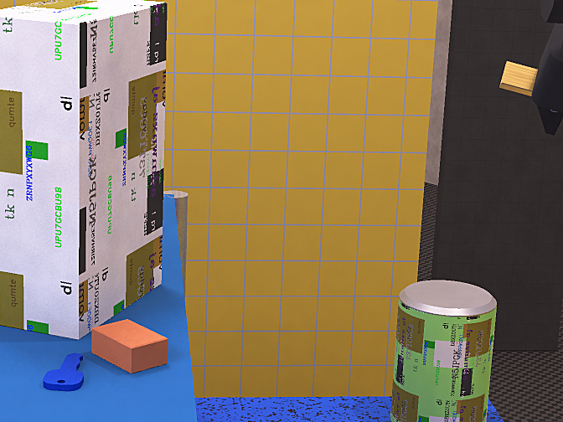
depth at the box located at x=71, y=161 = 27.1 in
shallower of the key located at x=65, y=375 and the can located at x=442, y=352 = The key
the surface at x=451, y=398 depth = 40.3 in
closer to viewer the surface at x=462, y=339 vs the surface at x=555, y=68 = The surface at x=555, y=68
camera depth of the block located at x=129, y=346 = 26.5 in
